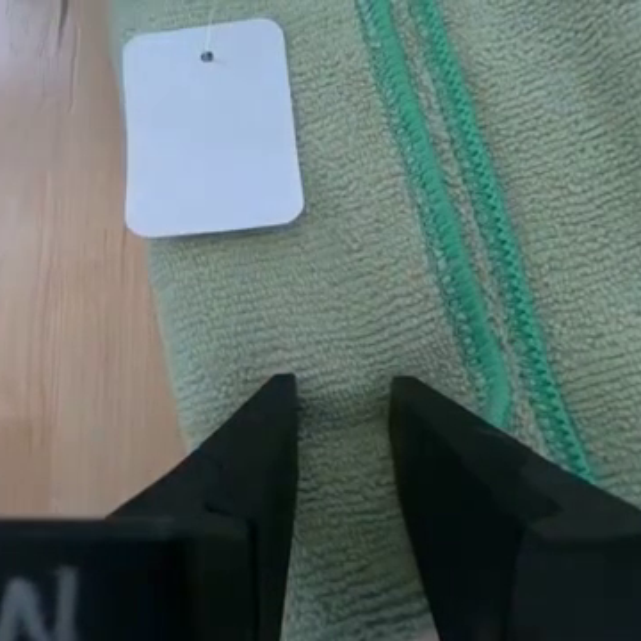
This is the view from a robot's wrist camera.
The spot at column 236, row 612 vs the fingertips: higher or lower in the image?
lower

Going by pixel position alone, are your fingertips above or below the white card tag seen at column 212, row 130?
below

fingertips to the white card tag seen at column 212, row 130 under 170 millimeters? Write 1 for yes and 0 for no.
1

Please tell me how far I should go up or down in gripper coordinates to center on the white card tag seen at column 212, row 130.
50 millimeters up

